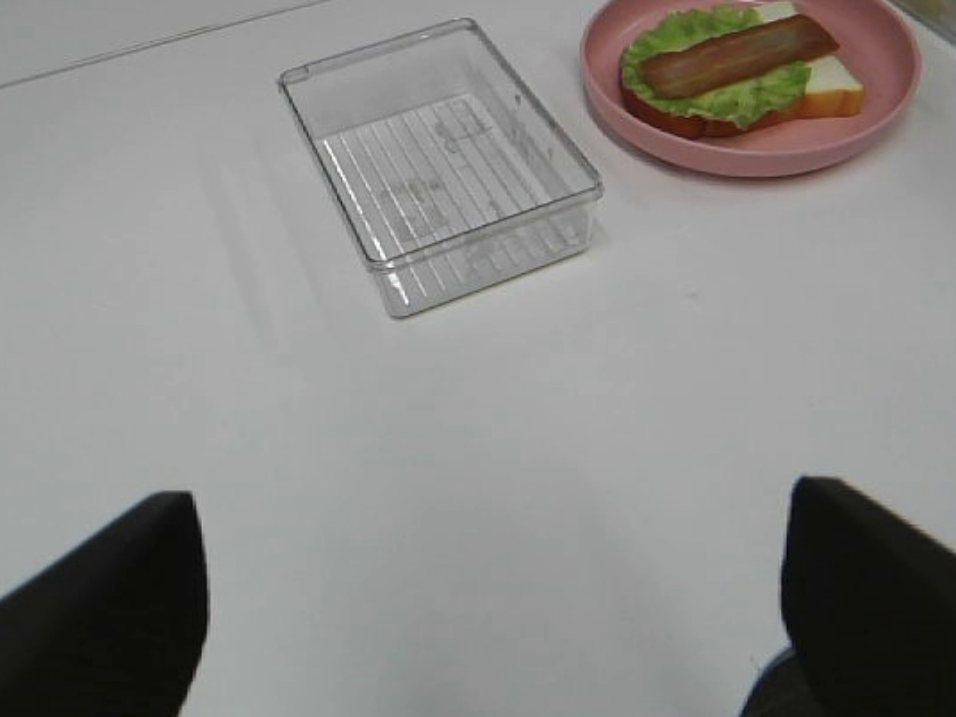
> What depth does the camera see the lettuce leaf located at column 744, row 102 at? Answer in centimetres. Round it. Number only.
54
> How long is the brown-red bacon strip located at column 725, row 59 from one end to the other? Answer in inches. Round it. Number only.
5
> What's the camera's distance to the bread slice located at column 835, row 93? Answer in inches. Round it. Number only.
21
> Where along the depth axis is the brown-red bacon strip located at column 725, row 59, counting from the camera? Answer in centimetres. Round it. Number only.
55
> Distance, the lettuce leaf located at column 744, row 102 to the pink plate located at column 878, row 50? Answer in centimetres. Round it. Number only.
11
